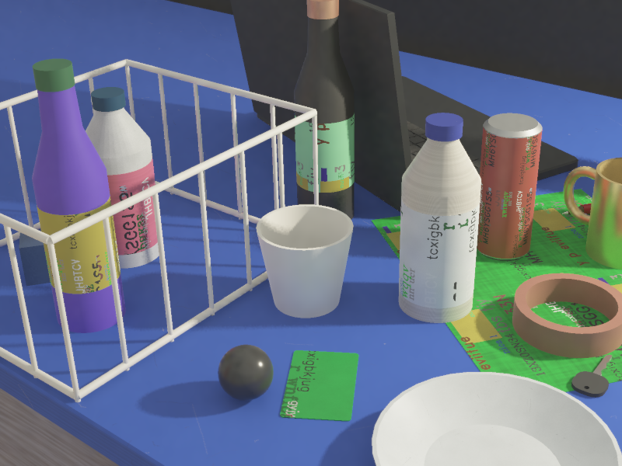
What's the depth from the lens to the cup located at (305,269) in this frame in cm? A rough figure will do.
approx. 79 cm
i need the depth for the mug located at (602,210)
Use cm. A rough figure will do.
approx. 88 cm
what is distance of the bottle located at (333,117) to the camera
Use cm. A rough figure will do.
approx. 92 cm
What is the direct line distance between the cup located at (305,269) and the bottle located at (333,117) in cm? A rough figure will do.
approx. 19 cm
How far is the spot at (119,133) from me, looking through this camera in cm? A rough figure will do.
approx. 86 cm
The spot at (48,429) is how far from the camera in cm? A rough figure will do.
approx. 181 cm
